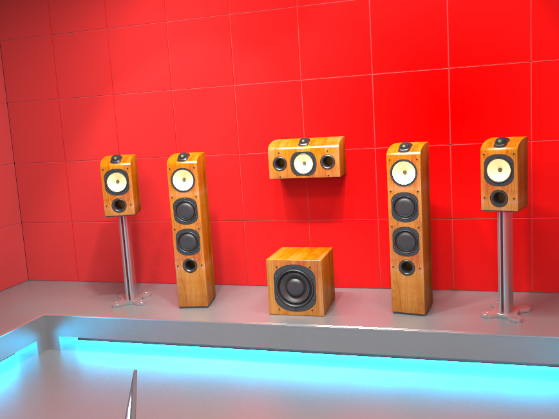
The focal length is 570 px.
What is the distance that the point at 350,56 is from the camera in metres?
3.86

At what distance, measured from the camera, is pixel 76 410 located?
3095mm

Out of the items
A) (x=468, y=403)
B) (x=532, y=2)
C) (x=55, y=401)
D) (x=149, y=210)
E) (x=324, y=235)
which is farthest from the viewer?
(x=149, y=210)

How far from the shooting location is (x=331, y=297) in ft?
12.4

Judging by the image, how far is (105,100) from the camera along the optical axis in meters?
4.45

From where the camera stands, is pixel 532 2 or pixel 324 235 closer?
pixel 532 2

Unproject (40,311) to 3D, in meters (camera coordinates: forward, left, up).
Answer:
(4.05, 1.67, -0.71)

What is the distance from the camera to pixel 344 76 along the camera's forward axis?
12.8 feet

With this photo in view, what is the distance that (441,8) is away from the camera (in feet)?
12.0

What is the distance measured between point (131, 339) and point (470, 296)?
2255 millimetres

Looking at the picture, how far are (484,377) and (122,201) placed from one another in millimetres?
2545

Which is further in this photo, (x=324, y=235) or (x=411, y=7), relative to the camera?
(x=324, y=235)

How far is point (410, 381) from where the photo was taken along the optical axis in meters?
3.16

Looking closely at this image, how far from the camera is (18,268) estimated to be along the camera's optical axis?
15.9ft

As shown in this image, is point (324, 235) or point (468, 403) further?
point (324, 235)

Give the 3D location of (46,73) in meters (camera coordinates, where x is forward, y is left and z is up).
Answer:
(4.57, 1.86, 1.08)

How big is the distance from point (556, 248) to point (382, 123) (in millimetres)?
1390

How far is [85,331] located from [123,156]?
1.21m

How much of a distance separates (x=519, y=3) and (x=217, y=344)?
2846 millimetres

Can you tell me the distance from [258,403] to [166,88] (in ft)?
7.94

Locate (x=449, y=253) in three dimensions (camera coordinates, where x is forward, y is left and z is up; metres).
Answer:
(3.88, -1.16, -0.30)

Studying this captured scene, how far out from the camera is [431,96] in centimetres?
375

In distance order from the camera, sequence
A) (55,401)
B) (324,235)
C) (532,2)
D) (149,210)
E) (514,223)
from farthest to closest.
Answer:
(149,210)
(324,235)
(514,223)
(532,2)
(55,401)
